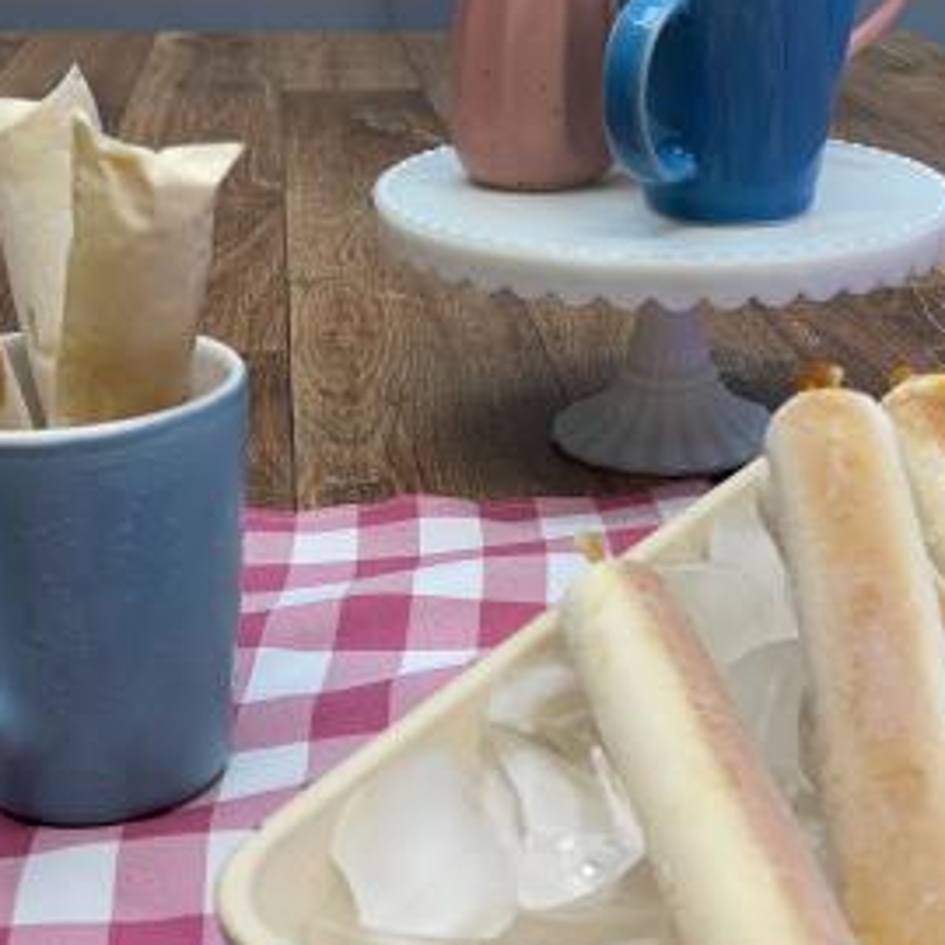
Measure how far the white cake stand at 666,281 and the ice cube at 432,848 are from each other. About 0.327 m
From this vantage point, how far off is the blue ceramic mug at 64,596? About 0.656 m
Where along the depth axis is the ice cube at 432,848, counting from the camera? About 0.585 m
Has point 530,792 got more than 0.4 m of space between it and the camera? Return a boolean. True
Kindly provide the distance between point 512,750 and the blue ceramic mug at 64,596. About 0.127 m
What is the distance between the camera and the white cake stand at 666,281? About 0.873 m
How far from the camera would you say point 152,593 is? About 0.670 m
